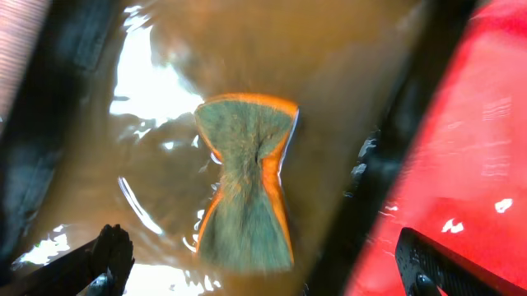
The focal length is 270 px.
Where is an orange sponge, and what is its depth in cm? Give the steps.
Position in the image: (246, 189)
Edges: (247, 94), (247, 272)
Size in pixels = 272 − 94 = 178 px
Real size ≈ 9.1 cm
Depth = focal length × real size / size in pixels = 270 × 9.1 / 178 = 13.8 cm
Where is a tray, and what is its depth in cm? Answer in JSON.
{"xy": [469, 164], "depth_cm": 16.5}
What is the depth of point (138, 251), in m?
0.164
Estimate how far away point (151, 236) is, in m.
0.163
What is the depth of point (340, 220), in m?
0.165
